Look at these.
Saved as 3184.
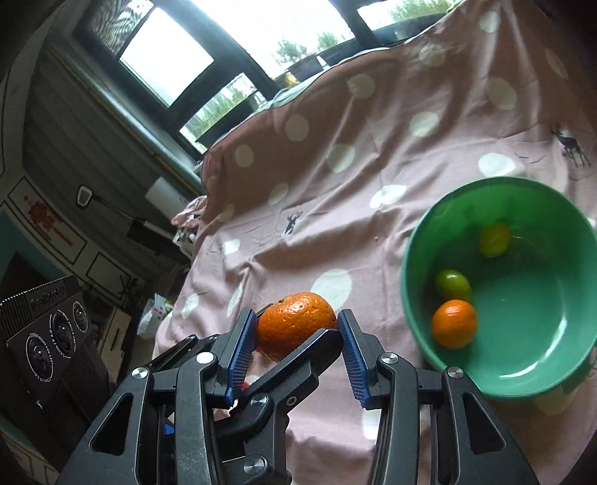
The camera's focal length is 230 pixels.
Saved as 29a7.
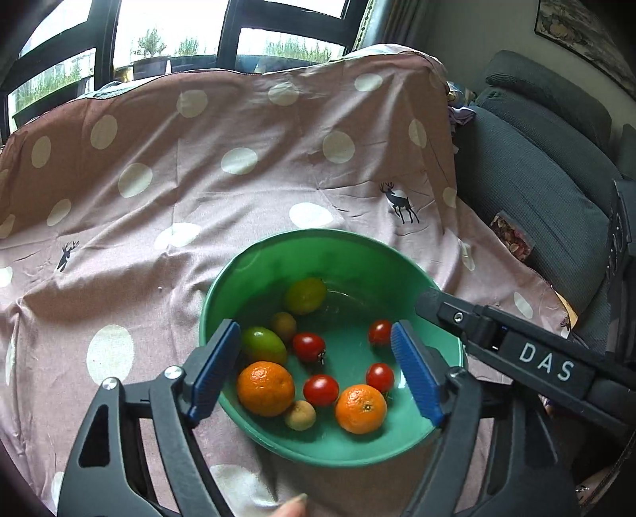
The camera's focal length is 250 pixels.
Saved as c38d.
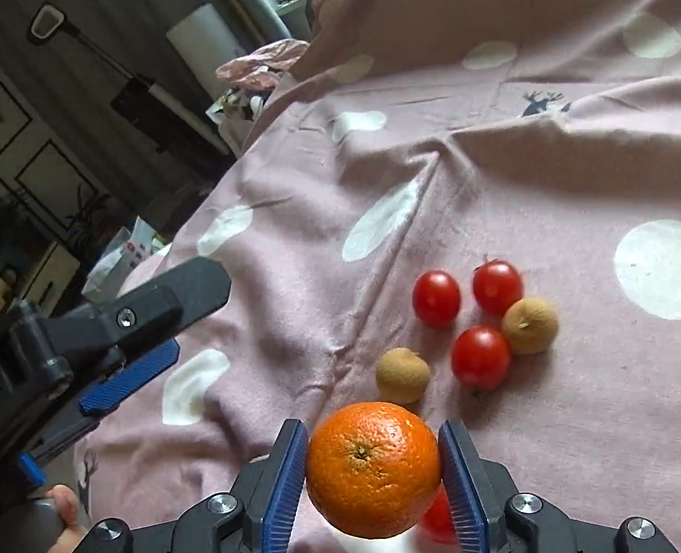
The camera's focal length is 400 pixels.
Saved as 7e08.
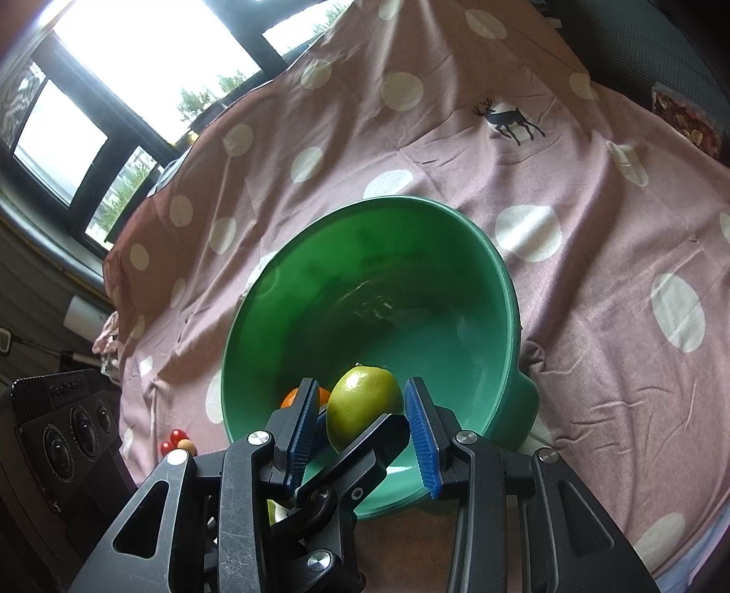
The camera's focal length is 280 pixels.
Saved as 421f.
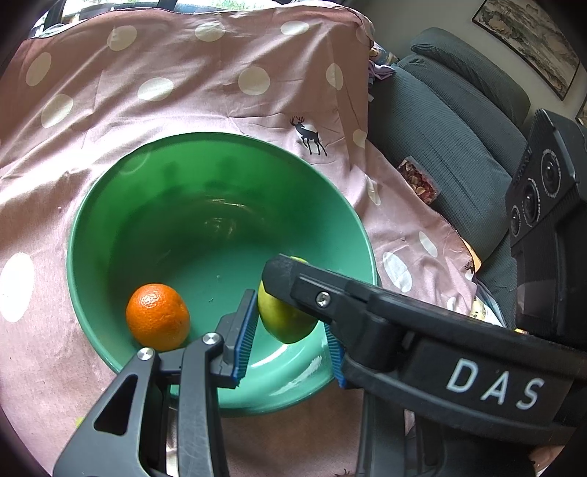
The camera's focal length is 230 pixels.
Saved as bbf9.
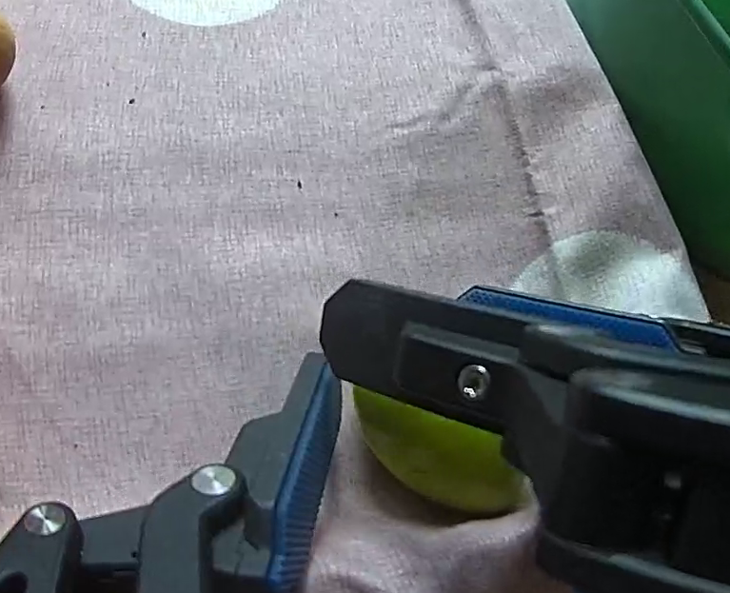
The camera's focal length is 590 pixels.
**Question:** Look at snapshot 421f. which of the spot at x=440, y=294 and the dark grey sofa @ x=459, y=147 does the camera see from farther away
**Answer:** It's the dark grey sofa @ x=459, y=147.

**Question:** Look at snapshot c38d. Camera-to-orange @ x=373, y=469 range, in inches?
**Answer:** Estimated at 3.6 inches.

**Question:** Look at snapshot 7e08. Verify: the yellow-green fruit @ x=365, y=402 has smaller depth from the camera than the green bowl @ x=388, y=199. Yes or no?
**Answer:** yes

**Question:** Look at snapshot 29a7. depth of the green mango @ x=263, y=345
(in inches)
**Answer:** The green mango @ x=263, y=345 sits about 7.4 inches away.

